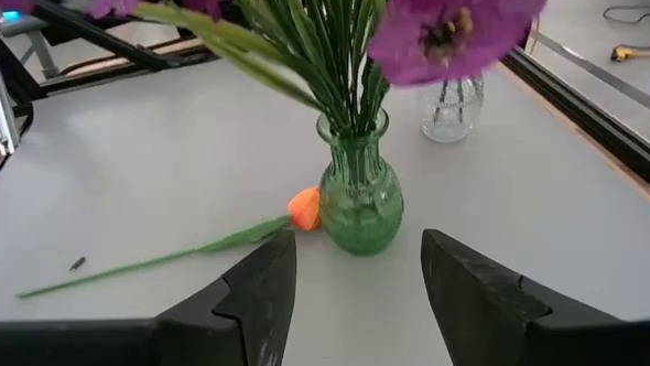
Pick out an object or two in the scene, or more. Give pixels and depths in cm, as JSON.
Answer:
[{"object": "green vase", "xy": [357, 211], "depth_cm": 28.2}]

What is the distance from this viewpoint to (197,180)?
431 millimetres

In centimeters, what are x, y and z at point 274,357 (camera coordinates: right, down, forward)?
(-1.1, 3.9, 7.9)

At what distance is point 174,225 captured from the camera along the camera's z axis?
0.386 meters

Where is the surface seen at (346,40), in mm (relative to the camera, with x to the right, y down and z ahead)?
(11, -71, 177)

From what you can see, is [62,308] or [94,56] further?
[94,56]

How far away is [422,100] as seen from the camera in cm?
40.3

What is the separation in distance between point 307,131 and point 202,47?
0.343 metres

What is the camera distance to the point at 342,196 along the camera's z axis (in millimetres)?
279

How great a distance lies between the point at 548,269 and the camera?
29.5 centimetres

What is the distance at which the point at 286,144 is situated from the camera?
0.452 meters

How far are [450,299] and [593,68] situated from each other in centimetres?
258.0

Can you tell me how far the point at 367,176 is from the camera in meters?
0.268

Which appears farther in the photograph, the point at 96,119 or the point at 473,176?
the point at 96,119

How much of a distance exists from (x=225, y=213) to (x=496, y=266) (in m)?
0.342

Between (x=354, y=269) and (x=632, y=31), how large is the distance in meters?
2.929

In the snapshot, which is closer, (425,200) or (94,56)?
(425,200)

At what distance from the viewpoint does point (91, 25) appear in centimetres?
56.4
